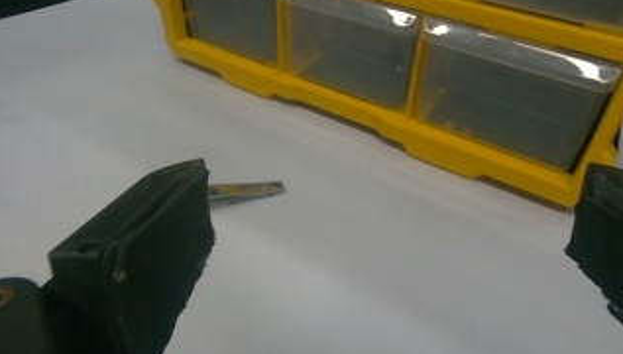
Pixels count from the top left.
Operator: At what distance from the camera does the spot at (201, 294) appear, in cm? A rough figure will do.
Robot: 24 cm
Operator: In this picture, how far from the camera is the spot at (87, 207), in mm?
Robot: 284 mm
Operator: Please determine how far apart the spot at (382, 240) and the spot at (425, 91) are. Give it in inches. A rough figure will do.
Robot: 4 in
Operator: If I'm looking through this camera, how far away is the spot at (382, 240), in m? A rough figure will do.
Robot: 0.26 m
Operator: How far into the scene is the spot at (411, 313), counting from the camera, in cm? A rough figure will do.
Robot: 22 cm
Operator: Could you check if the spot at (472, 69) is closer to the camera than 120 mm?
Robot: nope
